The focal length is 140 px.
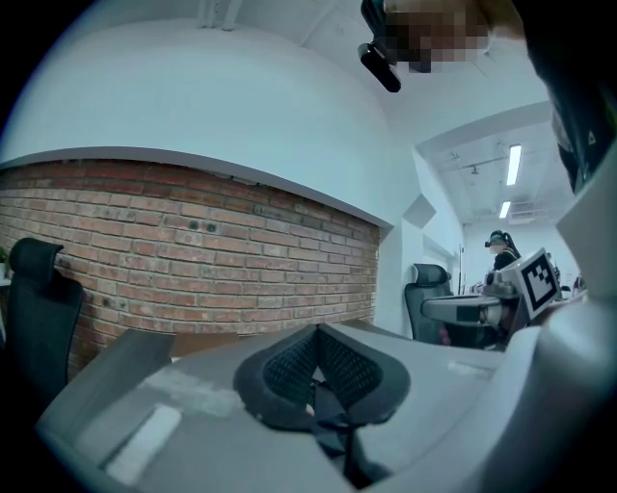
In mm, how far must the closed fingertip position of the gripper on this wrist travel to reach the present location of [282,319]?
607

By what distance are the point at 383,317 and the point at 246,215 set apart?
1.050 m

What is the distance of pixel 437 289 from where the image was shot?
2.818 feet

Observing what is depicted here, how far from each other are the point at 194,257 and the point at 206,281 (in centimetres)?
10.4

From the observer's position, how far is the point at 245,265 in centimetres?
56.8

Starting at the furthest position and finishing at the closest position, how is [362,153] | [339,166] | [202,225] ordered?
[362,153] > [339,166] > [202,225]

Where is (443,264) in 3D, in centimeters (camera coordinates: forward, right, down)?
(195.5, 226.4, 27.9)

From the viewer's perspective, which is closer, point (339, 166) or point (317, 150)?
point (317, 150)

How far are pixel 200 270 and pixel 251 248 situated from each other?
0.723ft

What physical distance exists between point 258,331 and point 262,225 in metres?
0.471

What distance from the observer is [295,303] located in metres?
0.670

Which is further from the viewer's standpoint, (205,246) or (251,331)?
(251,331)

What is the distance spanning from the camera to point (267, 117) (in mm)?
502

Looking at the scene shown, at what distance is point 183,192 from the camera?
448 millimetres

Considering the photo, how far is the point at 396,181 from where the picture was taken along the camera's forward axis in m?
0.950

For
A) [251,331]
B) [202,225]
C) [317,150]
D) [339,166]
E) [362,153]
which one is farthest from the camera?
[362,153]

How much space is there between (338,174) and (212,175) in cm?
58.7

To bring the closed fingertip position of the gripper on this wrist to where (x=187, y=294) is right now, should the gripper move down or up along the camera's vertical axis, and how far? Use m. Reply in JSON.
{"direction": "down", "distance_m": 0.123}

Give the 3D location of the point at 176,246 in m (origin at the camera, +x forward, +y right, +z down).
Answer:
(0.434, -0.504, -0.004)

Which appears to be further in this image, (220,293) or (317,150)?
(317,150)

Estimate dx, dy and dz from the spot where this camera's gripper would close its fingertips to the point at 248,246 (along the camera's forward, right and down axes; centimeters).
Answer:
(47.0, -26.9, -6.1)

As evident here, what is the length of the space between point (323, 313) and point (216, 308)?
522 millimetres

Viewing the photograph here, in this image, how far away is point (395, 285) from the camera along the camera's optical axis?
87.3 centimetres

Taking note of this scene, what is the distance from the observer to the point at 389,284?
2.980 ft

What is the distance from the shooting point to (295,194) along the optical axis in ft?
2.316

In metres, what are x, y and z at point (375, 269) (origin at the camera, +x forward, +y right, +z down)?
(0.993, 0.467, 0.154)

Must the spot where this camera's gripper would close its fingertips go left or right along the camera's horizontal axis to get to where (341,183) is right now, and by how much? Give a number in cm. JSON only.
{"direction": "right", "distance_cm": 14.9}
